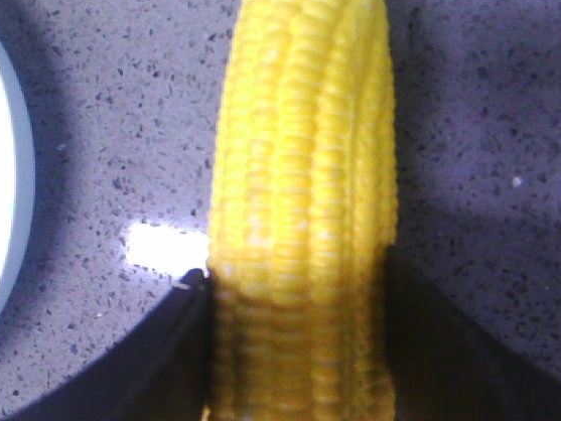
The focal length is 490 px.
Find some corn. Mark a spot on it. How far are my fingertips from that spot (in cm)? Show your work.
Where the fingertips would meet: at (304, 303), depth ~ 11.7 cm
Corn: at (302, 212), depth ~ 10.7 cm
Ahead = object depth - fingertip depth = 10.7 - 11.7 = -1.0 cm
Right of the fingertips ~ -0.1 cm
Down from the fingertips ~ -2.2 cm
Straight-line distance = sqrt(ahead**2 + right**2 + down**2) = sqrt((-1.0)**2 + (-0.1)**2 + (-2.2)**2) = 2.4 cm
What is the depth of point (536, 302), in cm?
14.1
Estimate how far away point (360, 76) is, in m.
0.115
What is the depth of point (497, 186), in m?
0.144
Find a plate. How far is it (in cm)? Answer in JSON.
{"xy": [3, 141], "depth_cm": 15.3}
